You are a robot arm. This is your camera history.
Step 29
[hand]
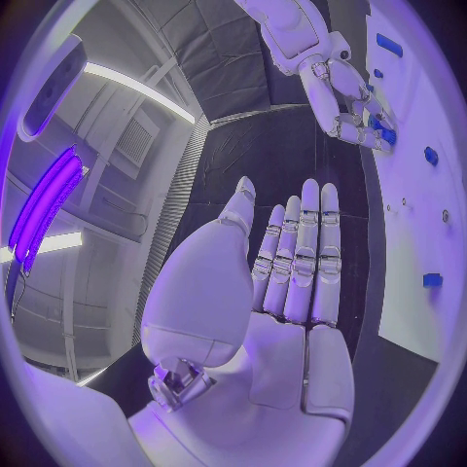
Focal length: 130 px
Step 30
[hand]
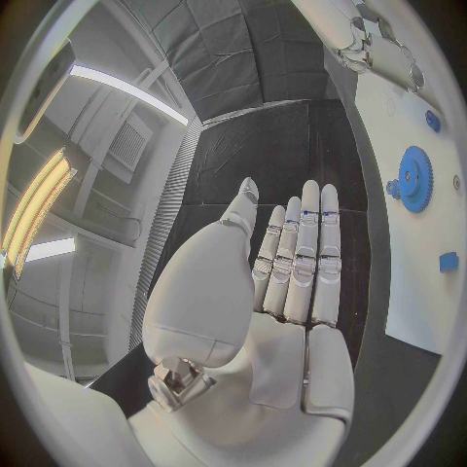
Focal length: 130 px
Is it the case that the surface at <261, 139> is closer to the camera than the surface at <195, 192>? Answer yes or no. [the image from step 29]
yes
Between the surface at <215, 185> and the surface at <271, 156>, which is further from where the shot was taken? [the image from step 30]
surface at <215, 185>
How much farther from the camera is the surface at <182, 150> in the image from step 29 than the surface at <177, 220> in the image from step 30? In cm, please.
41.2
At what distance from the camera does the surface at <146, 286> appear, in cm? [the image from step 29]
114.2
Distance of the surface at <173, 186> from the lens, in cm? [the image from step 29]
135.6
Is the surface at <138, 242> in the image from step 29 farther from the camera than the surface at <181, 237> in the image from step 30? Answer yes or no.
yes
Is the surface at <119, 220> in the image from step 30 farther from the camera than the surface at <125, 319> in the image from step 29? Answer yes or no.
yes
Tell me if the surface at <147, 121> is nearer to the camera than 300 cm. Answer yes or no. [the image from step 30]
yes
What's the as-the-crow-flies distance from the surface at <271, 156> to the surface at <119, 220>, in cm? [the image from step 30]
186.8
